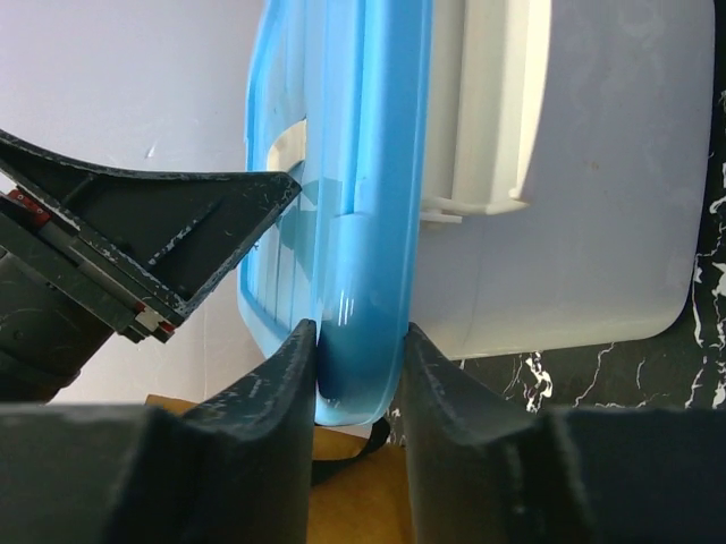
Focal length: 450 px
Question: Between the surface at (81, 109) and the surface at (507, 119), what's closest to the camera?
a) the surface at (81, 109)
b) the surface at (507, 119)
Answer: b)

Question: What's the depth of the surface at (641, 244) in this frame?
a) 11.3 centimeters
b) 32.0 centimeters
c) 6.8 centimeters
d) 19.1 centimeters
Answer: d)

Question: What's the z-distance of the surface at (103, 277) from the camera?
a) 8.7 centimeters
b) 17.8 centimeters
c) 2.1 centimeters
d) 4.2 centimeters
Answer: b)

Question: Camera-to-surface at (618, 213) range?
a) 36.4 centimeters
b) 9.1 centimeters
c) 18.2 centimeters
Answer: c)

